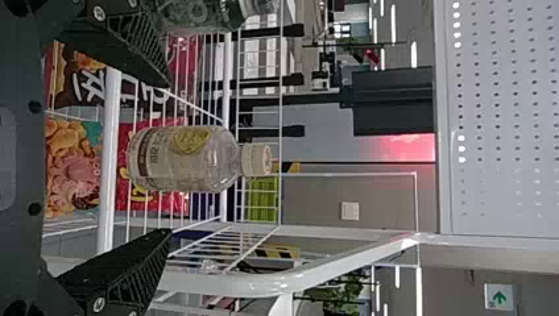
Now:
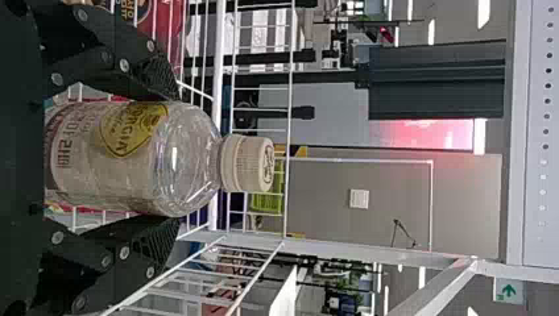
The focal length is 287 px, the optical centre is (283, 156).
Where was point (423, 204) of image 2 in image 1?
[410, 214]
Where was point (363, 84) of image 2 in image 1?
[347, 104]
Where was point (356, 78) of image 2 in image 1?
[341, 99]
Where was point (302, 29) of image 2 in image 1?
[292, 53]
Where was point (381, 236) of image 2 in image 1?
hidden
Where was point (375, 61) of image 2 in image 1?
[356, 83]
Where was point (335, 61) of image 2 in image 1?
[325, 81]
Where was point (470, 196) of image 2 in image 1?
hidden
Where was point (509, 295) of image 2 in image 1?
[500, 302]
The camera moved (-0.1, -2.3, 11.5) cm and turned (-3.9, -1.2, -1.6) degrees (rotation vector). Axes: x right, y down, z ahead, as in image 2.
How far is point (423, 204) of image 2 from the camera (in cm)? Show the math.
Same point in image 1: (410, 214)
Lens distortion: small
Corrected for the turn = (410, 214) rotated by (3.9, 1.2, 1.6) degrees = (414, 198)
Parallax in x = 414 - 423 = -9 px, too small to triangulate
Depth by eye: about 183.1 cm
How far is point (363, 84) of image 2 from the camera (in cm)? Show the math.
Same point in image 1: (347, 104)
Lens distortion: small
Corrected for the turn = (347, 104) rotated by (3.9, 1.2, 1.6) degrees = (356, 85)
Parallax in x = 356 - 363 = -7 px, too small to triangulate
Depth by eye: about 123.5 cm
